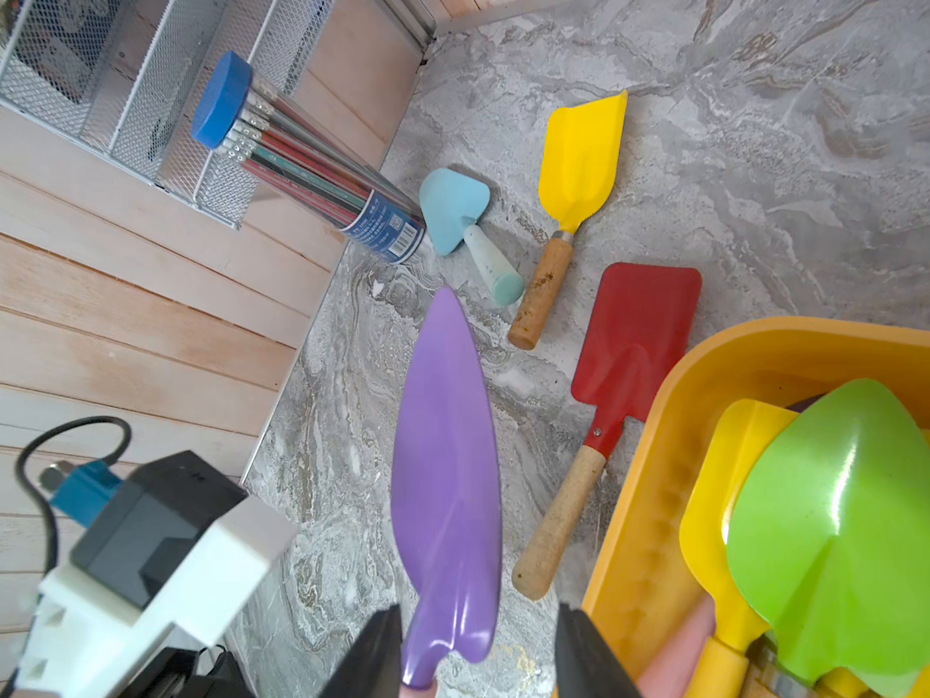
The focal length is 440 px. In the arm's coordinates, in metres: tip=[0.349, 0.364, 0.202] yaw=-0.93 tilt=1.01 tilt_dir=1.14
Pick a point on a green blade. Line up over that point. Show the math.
Green blade: at (842, 528)
Spot straight below the gripper: (691, 598)
Error right in the picture ~ 0.068 m
Error up in the picture ~ 0.026 m
Picture right, in the arm's axes = (cos(yaw), sin(yaw)) = (cos(-0.93), sin(-0.93)) = (0.598, -0.802)
Picture up, in the arm's axes = (-sin(yaw), cos(yaw)) = (0.802, 0.598)
Move = error right * picture right + error up * picture up = 0.068 * (0.598, -0.802) + 0.026 * (0.802, 0.598) = (0.062, -0.039) m
Goal = tip + move = (0.349, 0.364) + (0.062, -0.039) = (0.411, 0.325) m
Length of the move = sqrt(0.062**2 + (-0.039)**2) = 0.073 m
Lined up before moving (within 0.02 m)? 0.073 >= 0.02, so no
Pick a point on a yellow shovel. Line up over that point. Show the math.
Yellow shovel: at (582, 133)
Spot straight below the gripper: (691, 598)
Error right in the picture ~ -0.025 m
Error up in the picture ~ 0.304 m
Picture right, in the arm's axes = (cos(yaw), sin(yaw)) = (cos(-0.93), sin(-0.93)) = (0.598, -0.802)
Picture up, in the arm's axes = (-sin(yaw), cos(yaw)) = (0.802, 0.598)
Move = error right * picture right + error up * picture up = -0.025 * (0.598, -0.802) + 0.304 * (0.802, 0.598) = (0.229, 0.202) m
Goal = tip + move = (0.349, 0.364) + (0.229, 0.202) = (0.578, 0.566) m
Length of the move = sqrt(0.229**2 + 0.202**2) = 0.305 m
Lined up before moving (within 0.02 m)? 0.305 >= 0.02, so no
